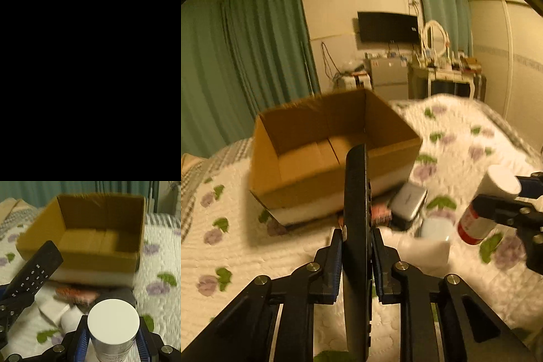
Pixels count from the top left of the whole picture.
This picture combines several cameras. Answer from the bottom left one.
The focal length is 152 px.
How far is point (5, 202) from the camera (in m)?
0.65
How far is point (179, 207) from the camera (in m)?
1.37
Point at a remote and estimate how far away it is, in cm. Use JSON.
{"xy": [33, 273], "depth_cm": 15.4}
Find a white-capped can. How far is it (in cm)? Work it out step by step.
Location: (113, 332)
Endpoints: (91, 337), (139, 325)
Size in the image = sqrt((139 - 91)^2 + (337 - 325)^2) = 49 px
Physical size: about 3.2 cm
Distance from the camera = focal length * physical size / size in the image = 152 * 3.2 / 49 = 9.9 cm
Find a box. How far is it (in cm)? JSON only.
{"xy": [88, 260], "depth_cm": 21.8}
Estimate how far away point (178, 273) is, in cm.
29.5
